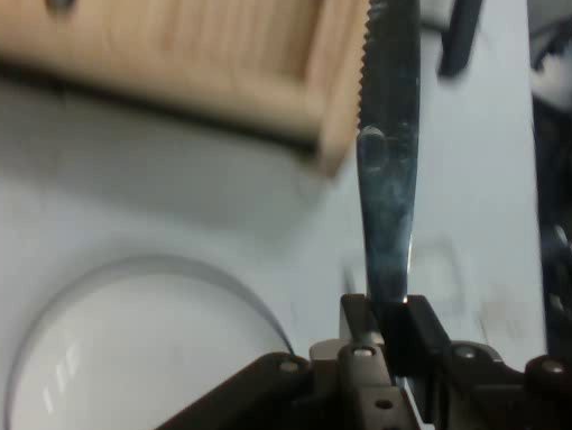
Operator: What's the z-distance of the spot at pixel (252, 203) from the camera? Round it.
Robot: 44 cm.
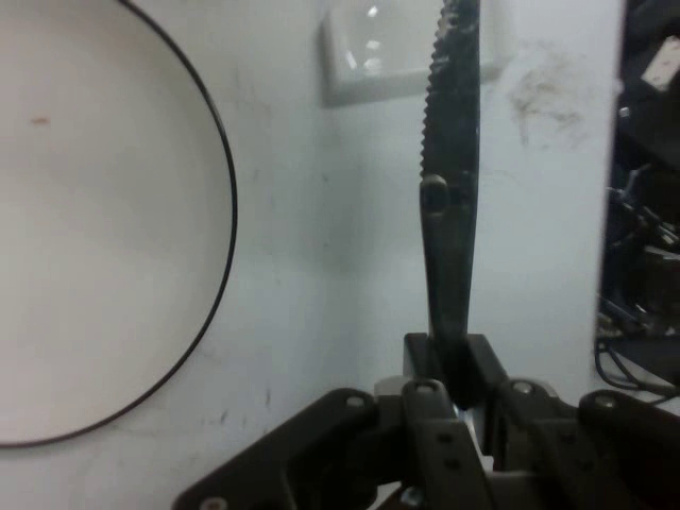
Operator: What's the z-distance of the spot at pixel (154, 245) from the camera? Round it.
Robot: 27 cm.
